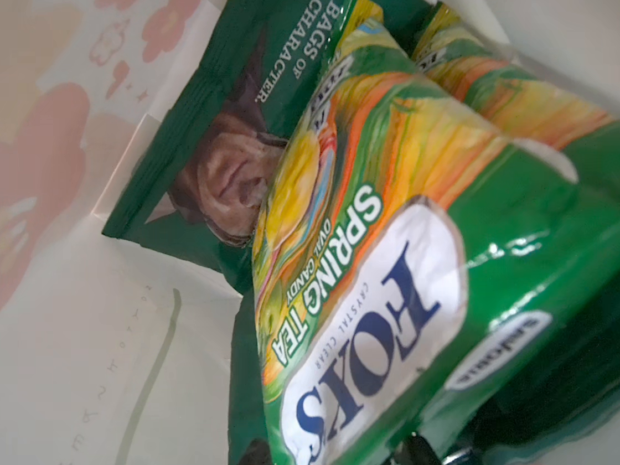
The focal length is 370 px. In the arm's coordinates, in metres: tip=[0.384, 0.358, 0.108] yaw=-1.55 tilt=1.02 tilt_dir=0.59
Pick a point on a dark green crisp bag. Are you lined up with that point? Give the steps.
Dark green crisp bag: at (283, 3)
Going straight down, the gripper lands at: (333, 457)
Offset right in the picture: about -0.020 m
Offset up in the picture: about 0.154 m
Picture right, in the arm's axes = (cos(yaw), sin(yaw)) = (cos(-1.55), sin(-1.55)) = (0.021, -1.000)
Picture up, in the arm's axes = (-sin(yaw), cos(yaw)) = (1.000, 0.021)
Move = offset right * picture right + offset up * picture up = -0.020 * (0.021, -1.000) + 0.154 * (1.000, 0.021) = (0.154, 0.023) m
Target = tip + move = (0.384, 0.358) + (0.154, 0.023) = (0.538, 0.381) m
Length of the move = sqrt(0.154^2 + 0.023^2) = 0.156 m
Lined up (within 0.02 m)? 0.156 >= 0.02, so no
